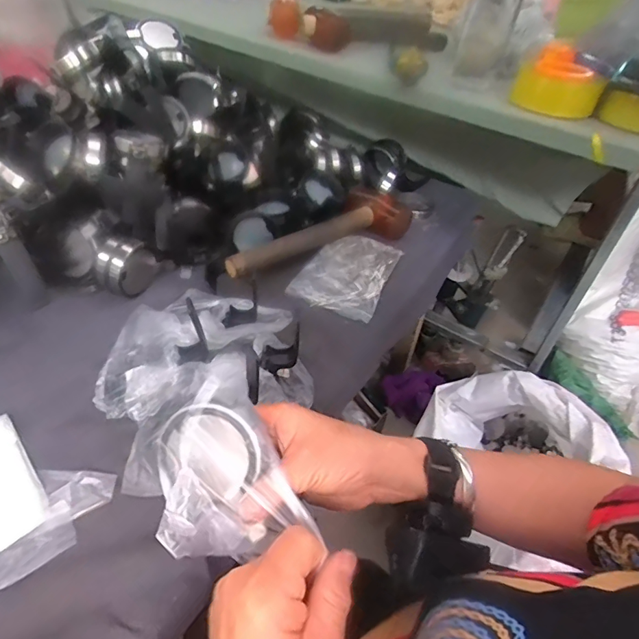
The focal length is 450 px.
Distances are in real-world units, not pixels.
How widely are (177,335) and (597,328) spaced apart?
105.7 centimetres

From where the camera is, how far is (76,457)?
1.293 ft

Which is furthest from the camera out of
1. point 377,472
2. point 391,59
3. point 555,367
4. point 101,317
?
point 555,367

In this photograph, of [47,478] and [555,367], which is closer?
[47,478]

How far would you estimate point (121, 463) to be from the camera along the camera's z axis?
391 mm

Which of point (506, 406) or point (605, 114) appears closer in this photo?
point (605, 114)

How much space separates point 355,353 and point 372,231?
0.247 meters

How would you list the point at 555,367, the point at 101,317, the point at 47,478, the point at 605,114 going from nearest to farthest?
the point at 47,478, the point at 101,317, the point at 605,114, the point at 555,367

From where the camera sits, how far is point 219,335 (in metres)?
0.458

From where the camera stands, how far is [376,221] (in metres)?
0.666

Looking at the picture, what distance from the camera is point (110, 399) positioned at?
0.416 m

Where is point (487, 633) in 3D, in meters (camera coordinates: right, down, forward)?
(0.085, 0.158, 0.225)

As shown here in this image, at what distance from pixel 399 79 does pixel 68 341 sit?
647 millimetres

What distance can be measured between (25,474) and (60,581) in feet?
0.339

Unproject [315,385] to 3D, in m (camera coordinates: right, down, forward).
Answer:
(-0.004, 0.069, 0.464)

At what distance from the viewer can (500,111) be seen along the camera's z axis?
62.8cm

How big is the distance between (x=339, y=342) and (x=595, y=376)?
92.4 centimetres

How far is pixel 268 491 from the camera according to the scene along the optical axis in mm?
280

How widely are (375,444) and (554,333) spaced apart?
3.294 feet

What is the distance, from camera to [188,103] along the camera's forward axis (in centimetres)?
60.7

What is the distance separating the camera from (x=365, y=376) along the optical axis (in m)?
0.502

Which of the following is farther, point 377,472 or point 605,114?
point 605,114

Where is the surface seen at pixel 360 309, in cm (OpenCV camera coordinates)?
(5.1, -1.2, 55.4)
